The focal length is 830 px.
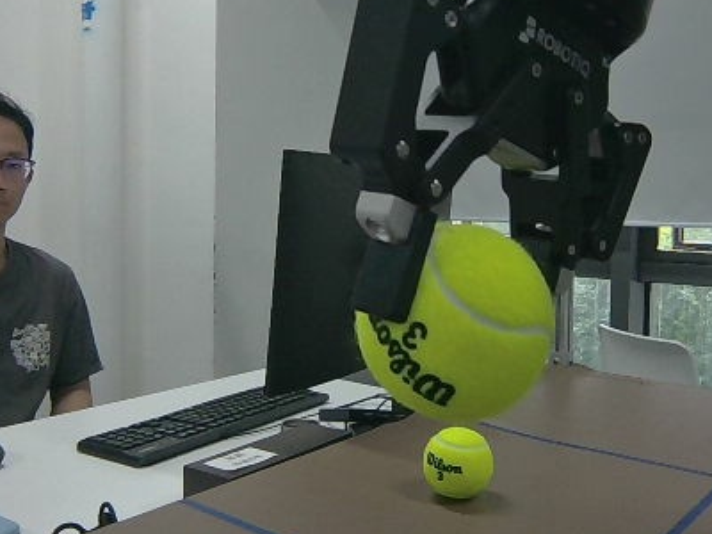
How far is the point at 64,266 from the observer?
1.814m

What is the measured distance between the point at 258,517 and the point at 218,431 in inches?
23.24

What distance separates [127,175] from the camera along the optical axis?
2.597m

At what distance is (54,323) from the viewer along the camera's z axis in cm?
173.9

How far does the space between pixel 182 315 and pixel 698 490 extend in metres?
1.892

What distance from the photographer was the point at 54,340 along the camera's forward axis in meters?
1.737

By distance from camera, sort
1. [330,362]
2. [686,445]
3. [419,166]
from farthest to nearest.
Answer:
[330,362]
[686,445]
[419,166]

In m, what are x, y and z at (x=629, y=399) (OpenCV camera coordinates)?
(0.393, 0.191, 1.173)

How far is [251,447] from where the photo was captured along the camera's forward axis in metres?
1.076

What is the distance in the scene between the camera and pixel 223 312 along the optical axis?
2472mm

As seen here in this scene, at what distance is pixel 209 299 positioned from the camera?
8.012 ft

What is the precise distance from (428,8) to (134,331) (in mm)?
2506

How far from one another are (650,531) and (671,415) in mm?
399

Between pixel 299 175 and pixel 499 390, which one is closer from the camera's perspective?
pixel 499 390

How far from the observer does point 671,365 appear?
2002mm

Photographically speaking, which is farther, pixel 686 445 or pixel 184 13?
pixel 184 13

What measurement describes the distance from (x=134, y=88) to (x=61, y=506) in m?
1.756

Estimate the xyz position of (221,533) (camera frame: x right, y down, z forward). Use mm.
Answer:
(-114, 228, 728)

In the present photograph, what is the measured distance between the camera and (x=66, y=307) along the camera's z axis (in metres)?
1.773

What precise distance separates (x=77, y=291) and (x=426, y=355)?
5.485 feet

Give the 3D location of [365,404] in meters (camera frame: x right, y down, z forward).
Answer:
(0.018, 0.245, 1.485)

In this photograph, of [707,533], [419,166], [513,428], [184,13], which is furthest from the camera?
[184,13]

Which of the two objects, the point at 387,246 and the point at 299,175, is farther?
the point at 299,175
